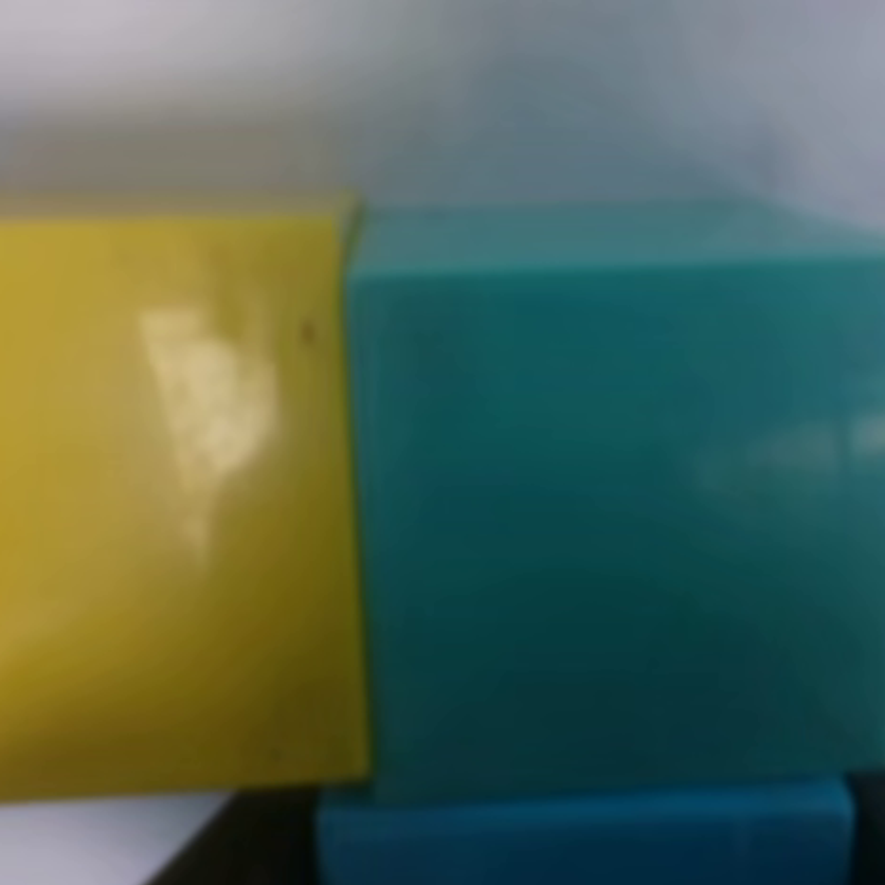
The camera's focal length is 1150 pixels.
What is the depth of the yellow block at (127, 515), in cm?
8.6
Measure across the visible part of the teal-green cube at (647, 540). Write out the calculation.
Real size ≈ 5.1 cm
Endpoints: (639, 204), (653, 784)
Apparent size = √((653 - 639)² + (784 - 204)²) = 580 px
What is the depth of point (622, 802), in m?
0.095
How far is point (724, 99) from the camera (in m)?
0.109
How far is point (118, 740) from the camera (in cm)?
8.9
